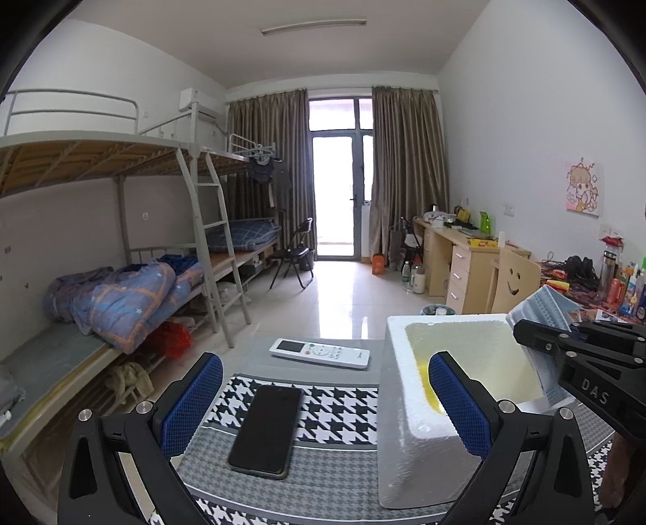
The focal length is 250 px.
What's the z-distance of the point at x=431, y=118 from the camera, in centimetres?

282 cm

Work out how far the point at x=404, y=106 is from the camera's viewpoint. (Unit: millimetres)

2829 mm

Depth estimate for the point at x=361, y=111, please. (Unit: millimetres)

3098 mm

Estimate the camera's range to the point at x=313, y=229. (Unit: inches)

143 in

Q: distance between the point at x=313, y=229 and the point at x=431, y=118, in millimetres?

2497 mm

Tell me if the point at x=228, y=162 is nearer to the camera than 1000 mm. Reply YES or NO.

NO

